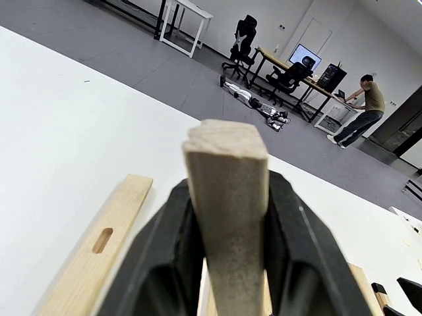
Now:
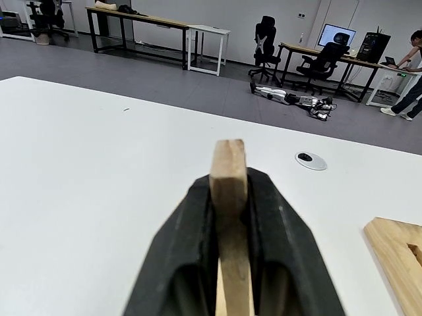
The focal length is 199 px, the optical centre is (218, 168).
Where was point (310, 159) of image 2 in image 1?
hidden
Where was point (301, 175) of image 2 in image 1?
hidden
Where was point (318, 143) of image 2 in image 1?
hidden
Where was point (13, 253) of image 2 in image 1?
out of view
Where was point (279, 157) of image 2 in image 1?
hidden
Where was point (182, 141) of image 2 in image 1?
[134, 123]
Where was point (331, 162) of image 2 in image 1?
hidden
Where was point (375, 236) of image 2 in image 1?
hidden
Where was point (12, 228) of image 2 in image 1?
out of view
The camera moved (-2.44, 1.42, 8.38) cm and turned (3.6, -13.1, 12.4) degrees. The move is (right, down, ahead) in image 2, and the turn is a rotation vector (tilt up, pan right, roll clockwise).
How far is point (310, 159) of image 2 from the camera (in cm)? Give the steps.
Match in image 1: hidden, so can't triangulate
Estimated depth ≈ 40.0 cm
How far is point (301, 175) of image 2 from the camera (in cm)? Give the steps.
Match in image 1: hidden, so can't triangulate
Estimated depth ≈ 36.0 cm
